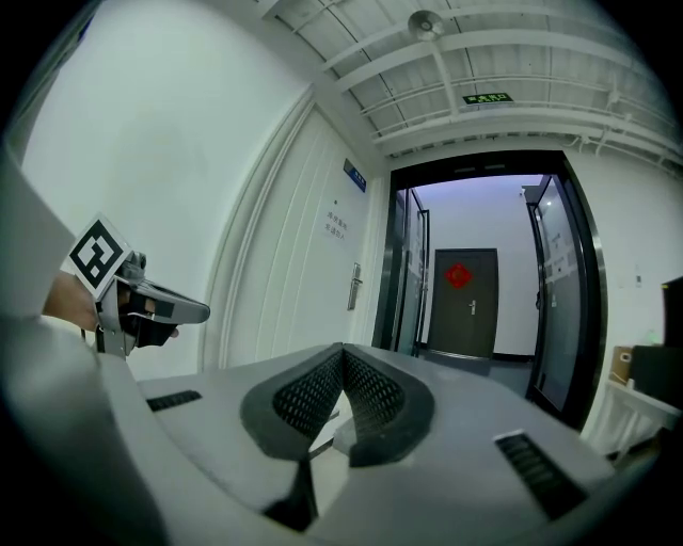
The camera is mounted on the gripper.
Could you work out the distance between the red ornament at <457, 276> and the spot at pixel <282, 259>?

337 cm

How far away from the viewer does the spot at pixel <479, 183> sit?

279 cm

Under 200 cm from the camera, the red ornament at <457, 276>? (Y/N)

N

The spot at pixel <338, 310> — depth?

95 cm

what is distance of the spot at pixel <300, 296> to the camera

74 cm

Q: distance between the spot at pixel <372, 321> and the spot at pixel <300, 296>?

69 cm

